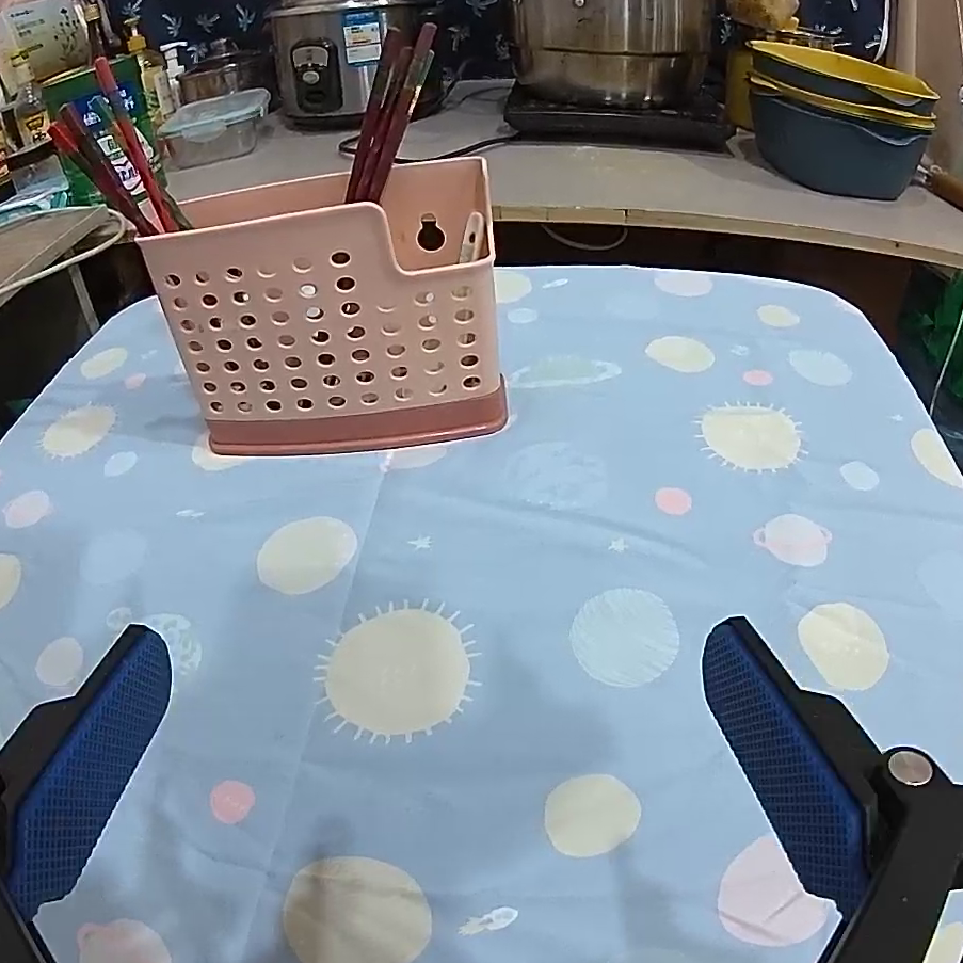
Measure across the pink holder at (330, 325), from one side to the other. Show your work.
Physical size ≈ 16.0 cm
Opposite edges: (308, 178), (343, 451)
Apparent size = √((343 − 308)² + (451 − 178)²) = 275 px
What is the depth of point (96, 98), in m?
0.604
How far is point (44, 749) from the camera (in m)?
0.067
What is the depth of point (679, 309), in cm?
47.2
